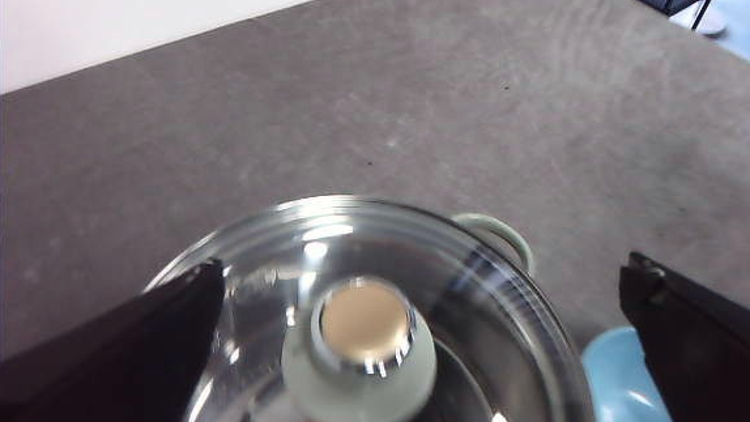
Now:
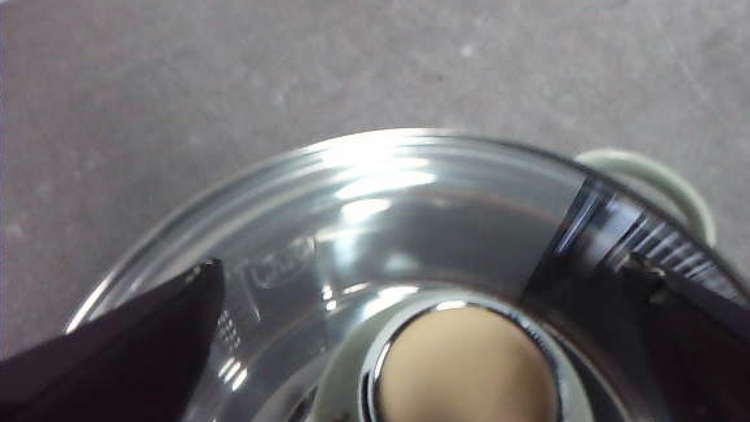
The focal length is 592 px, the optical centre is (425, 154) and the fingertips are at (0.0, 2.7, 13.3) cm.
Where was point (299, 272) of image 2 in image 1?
[264, 291]
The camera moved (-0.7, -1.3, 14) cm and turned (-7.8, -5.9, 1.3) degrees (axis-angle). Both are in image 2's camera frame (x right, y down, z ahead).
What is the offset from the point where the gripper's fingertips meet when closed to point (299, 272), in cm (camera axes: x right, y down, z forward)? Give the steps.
Same point in image 1: (264, 291)
Lens distortion: small
With the camera's turn undone = (264, 291) rotated by (7.8, 5.9, -1.3) degrees = (333, 209)
Disparity in y = 209 - 272 = -63 px
Pixels from centre = 209 - 154 = 55 px
Depth = (focal length * move down - pixels from centre * move ahead) / disparity = (592 * (-1.3) - 55 * 14) / (-63) = (-769.6 - 770) / (-63) = -1539.6 / (-63) = 24.4 cm
Right of the camera = (x - centre x) * depth / focal length = (299 - 425) * 24.4 / 592 = -5.2 cm
Down from the camera = (y - centre y) * depth / focal length = (272 - 154) * 24.4 / 592 = 4.9 cm
From the fingertips = (right, down, depth) - fingertips = (-5.2, 4.9, 24.4) - (0.0, 2.7, 13.3) = (-5.2, 2.2, 11.1) cm
Between the fingers? no
